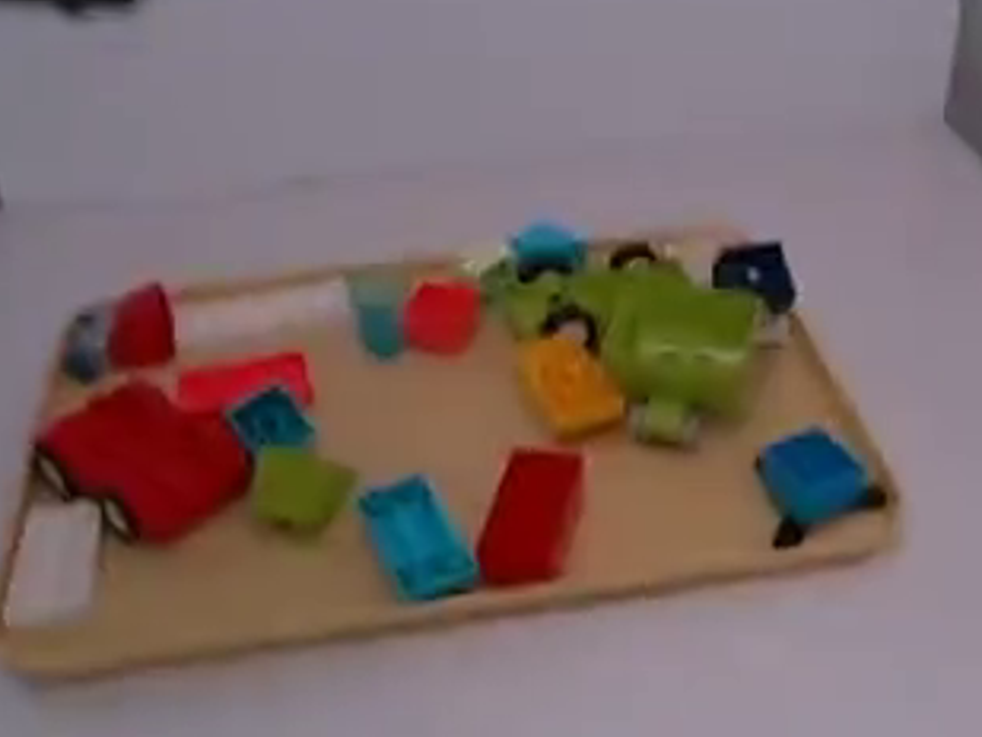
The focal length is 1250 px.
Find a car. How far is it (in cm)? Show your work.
Location: (160, 468)
Endpoints: (92, 499), (207, 413)
Size in the image = √((207 − 92)² + (499 − 413)²) = 144 px
Actual size ≈ 6.2 cm
Distance from the camera = focal length × actual size ÷ size in the image = 1250 × 6.2 ÷ 144 = 53.8 cm
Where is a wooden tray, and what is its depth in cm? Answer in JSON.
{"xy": [668, 519], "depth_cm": 53.8}
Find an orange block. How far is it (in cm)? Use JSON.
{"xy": [570, 389], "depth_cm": 58.2}
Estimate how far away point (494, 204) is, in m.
0.774
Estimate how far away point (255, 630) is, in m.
0.484
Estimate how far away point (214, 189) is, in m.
0.804
